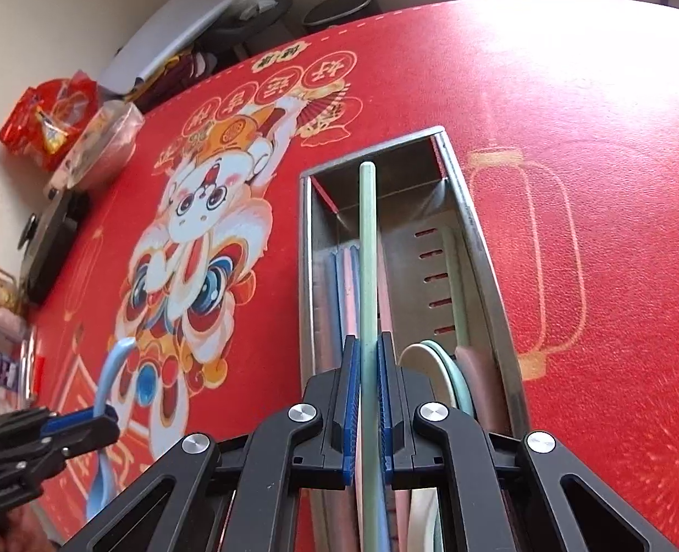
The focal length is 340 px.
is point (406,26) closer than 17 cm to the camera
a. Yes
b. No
b
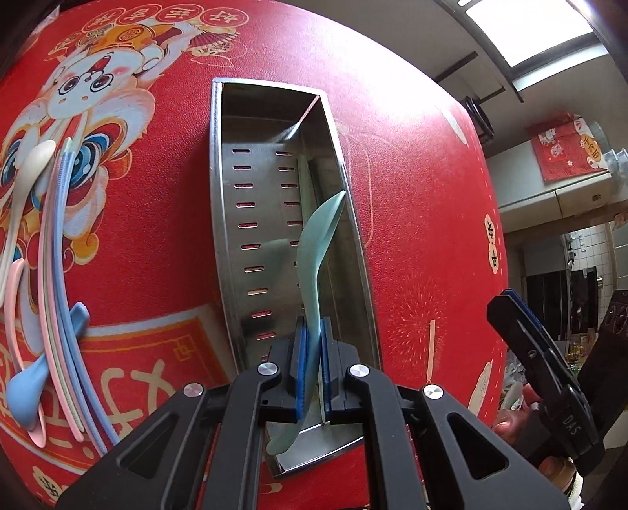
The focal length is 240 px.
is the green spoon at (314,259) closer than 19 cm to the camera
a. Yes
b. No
a
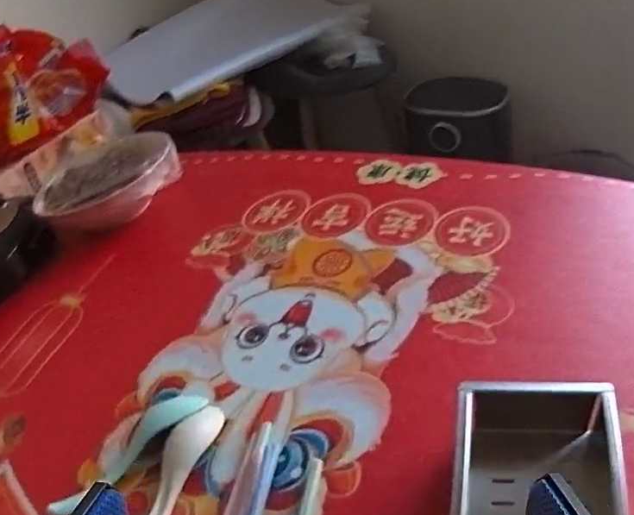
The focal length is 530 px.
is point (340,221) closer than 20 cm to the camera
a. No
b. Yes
a
